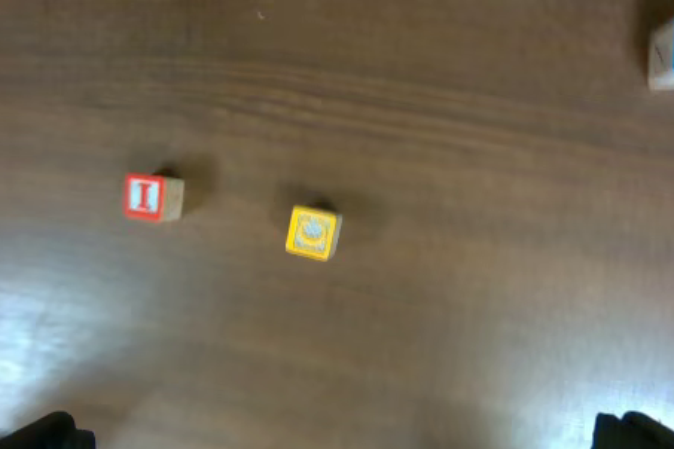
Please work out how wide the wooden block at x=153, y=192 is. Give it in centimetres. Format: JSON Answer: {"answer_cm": 4.0}
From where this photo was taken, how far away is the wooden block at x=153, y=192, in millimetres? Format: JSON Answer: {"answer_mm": 343}
